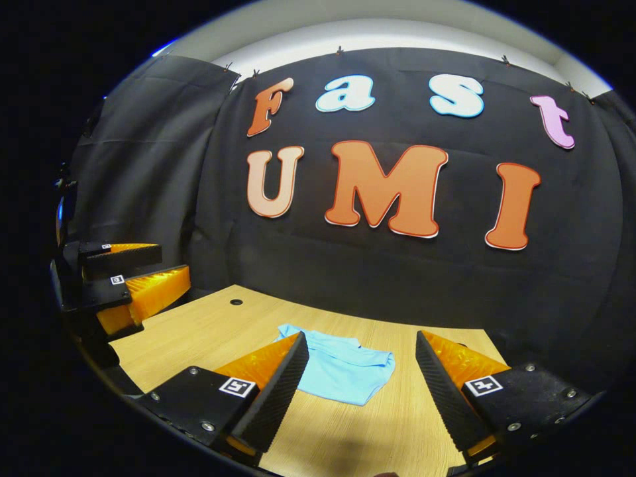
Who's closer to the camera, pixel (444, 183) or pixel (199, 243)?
I'd say pixel (444, 183).

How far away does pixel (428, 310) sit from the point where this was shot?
It's about 598 millimetres away.

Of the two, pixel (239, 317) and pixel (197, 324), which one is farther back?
Pixel (239, 317) is farther.

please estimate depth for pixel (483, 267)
It's 488 millimetres away.

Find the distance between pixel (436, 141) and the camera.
It's roughly 486 millimetres from the lens.

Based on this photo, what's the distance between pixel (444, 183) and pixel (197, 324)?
That's roughly 873 millimetres.

